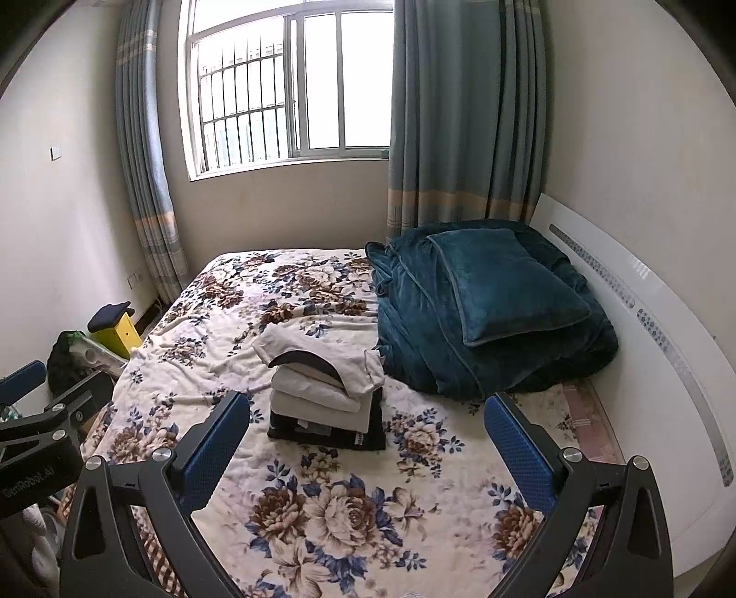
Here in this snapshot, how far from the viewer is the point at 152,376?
78.2 cm

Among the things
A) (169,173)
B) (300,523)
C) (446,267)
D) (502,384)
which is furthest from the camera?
(169,173)

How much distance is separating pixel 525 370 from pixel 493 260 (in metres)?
0.382

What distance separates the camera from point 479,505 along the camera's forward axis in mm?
510

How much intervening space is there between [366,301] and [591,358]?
33.96 inches

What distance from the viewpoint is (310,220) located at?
160.1cm

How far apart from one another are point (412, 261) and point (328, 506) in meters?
0.872

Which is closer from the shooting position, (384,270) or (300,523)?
(300,523)

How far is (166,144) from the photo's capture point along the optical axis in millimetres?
1246

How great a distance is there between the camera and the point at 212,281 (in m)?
1.285

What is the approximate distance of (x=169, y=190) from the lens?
4.736 ft

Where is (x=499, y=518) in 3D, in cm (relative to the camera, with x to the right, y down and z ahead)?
(31.2, 48.6, 47.2)

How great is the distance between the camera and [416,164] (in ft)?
4.236

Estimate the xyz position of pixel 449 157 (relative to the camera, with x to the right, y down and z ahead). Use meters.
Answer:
(0.423, -0.791, 1.247)

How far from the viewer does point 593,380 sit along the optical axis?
2.462ft

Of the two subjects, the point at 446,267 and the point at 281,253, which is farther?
the point at 281,253

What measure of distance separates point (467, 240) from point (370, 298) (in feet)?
1.471
